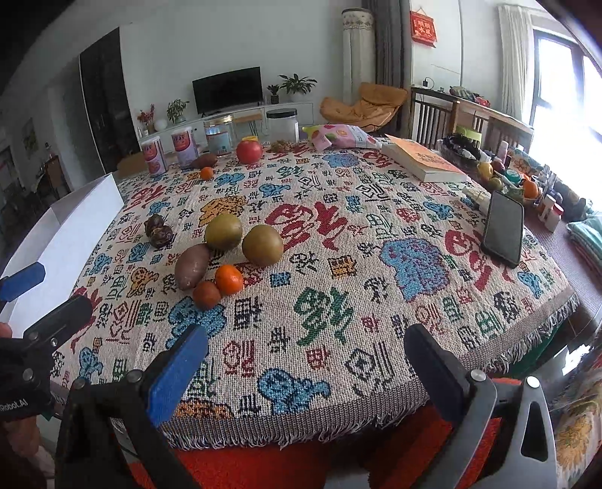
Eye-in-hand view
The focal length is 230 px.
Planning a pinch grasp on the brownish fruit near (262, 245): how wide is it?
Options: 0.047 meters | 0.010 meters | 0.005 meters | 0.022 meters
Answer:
0.047 meters
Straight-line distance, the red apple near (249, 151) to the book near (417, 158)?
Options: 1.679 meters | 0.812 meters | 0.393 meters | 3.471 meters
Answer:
0.393 meters
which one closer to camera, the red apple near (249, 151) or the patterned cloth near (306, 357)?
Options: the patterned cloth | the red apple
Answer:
the patterned cloth
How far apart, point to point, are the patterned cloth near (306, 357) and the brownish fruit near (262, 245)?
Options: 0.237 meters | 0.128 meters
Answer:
0.128 meters
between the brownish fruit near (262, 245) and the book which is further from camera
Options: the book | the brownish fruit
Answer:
the book
